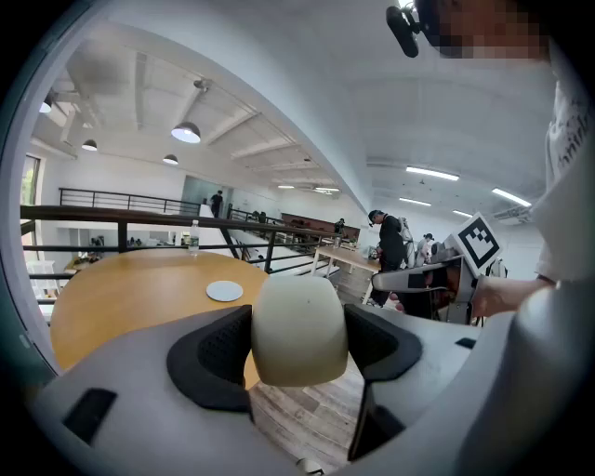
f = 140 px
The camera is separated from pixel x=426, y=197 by 4.73 m.
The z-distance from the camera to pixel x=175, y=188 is 4.69 m.
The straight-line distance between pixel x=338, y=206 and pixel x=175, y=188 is 7.70 m.
